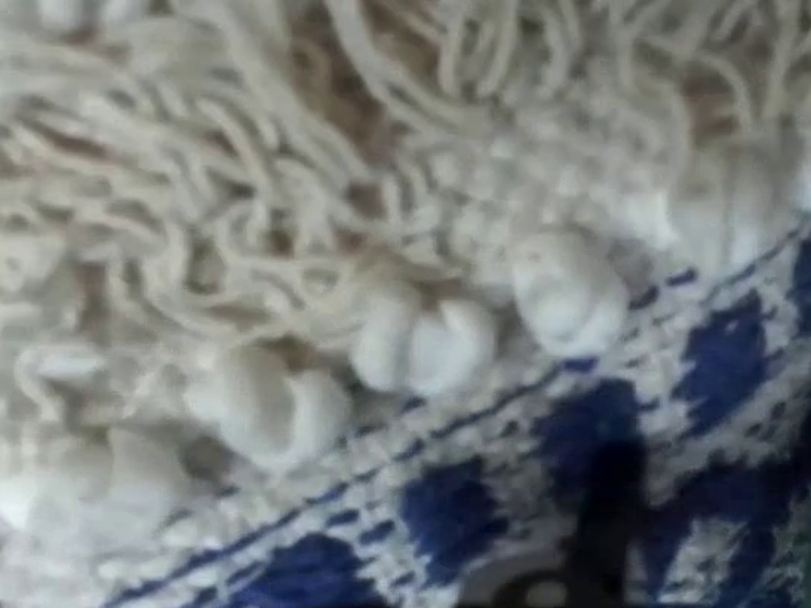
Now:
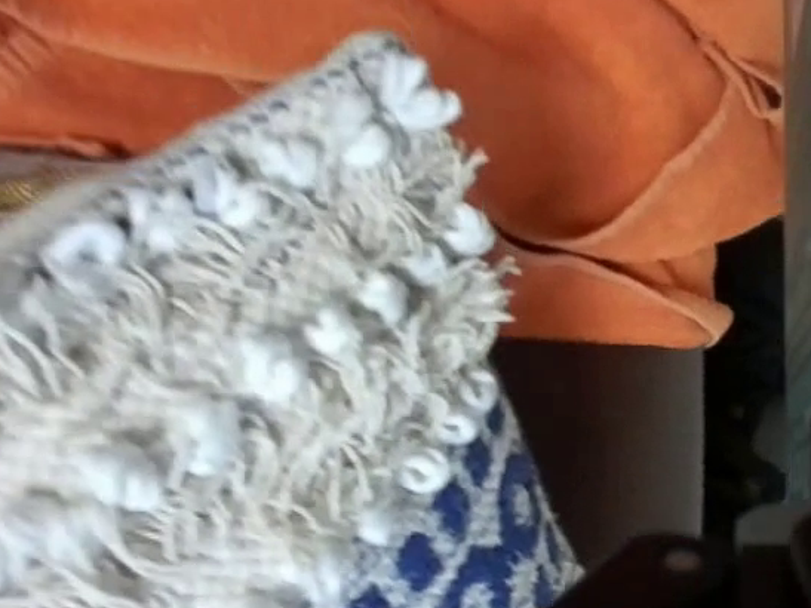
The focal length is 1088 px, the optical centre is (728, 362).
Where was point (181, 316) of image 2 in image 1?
out of view
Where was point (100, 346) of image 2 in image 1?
out of view
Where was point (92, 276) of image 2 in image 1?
out of view
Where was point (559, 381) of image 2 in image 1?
out of view
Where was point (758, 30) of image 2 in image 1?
out of view
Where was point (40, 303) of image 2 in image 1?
out of view
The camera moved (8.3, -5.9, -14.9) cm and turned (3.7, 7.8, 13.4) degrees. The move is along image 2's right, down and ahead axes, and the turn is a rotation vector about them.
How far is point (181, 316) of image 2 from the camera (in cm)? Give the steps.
In image 1: out of view, so can't triangulate
Depth by eye ≈ 26.3 cm
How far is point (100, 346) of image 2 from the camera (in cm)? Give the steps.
In image 1: out of view, so can't triangulate
Depth by eye ≈ 25.3 cm
